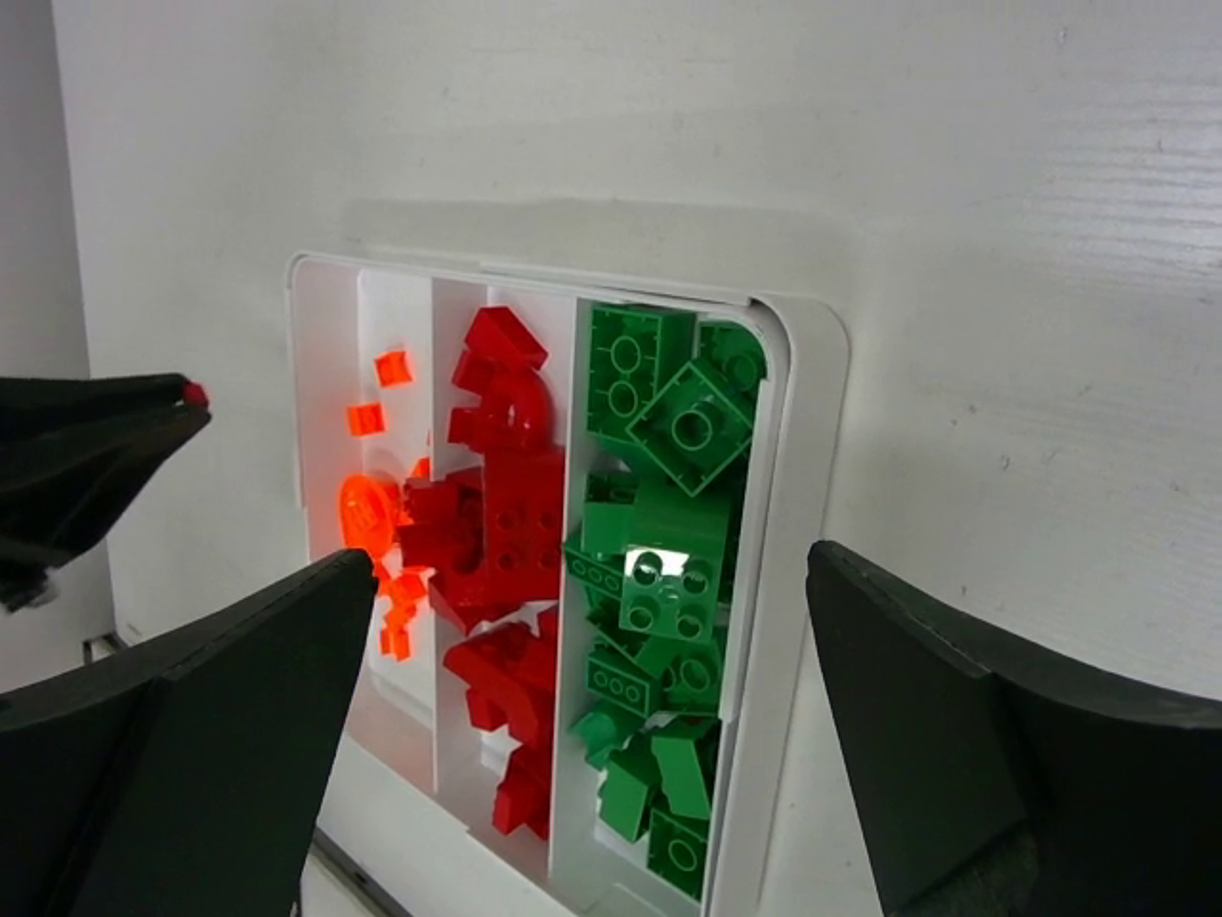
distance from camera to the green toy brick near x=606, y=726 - 0.30 m.
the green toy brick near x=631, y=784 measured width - 0.02 m.
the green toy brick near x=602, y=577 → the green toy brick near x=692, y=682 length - 0.05 m.
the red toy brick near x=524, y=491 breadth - 0.03 m.
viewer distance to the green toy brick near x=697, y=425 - 0.25 m.
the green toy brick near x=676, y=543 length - 0.05 m.
